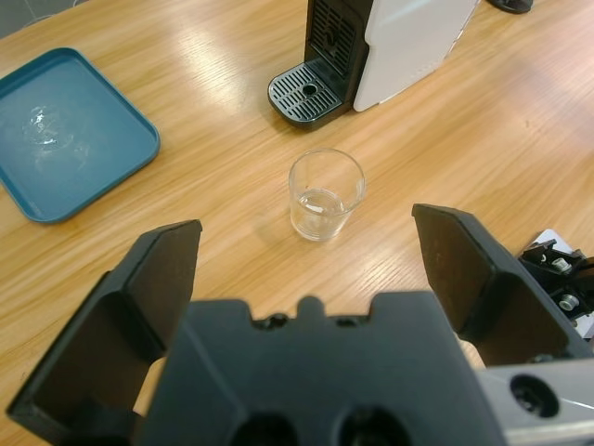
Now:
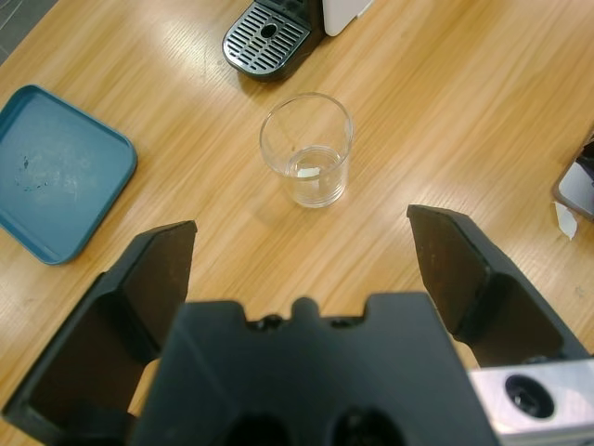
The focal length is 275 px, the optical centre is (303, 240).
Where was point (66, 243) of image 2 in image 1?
[56, 205]
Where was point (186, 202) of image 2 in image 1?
[194, 201]
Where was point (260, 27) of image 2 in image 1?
[303, 84]
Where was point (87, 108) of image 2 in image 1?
[123, 89]
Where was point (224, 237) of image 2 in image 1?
[221, 243]
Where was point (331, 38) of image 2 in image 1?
[355, 112]
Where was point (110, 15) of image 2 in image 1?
[170, 20]
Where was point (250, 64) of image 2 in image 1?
[287, 109]
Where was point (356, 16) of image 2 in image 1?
[378, 103]
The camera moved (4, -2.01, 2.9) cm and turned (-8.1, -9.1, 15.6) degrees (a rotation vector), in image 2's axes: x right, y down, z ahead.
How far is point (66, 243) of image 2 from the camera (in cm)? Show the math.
Same point in image 1: (56, 205)
Lens distortion: small
Without the rotation = (56, 205) rotated by (8.1, 9.1, -15.6) degrees = (118, 227)
Shift in x = 118 - 66 = 52 px
Pixels from centre = 118 - 303 = -185 px
Depth = (focal length · move right - pixels from centre · move ahead) / shift = (275 · 4 - (-185) · 2.9) / 52 = (1100 - (-536.5)) / 52 = 1636.5 / 52 = 31.5 cm
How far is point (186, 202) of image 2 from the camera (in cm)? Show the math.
Same point in image 1: (194, 201)
Lens distortion: small
Without the rotation = (194, 201) rotated by (8.1, 9.1, -15.6) degrees = (228, 188)
Shift in x = 228 - 186 = 42 px
Pixels from centre = 228 - 303 = -75 px
Depth = (focal length · move right - pixels from centre · move ahead) / shift = (275 · 4 - (-75) · 2.9) / 42 = (1100 - (-217.5)) / 42 = 1317.5 / 42 = 31.4 cm
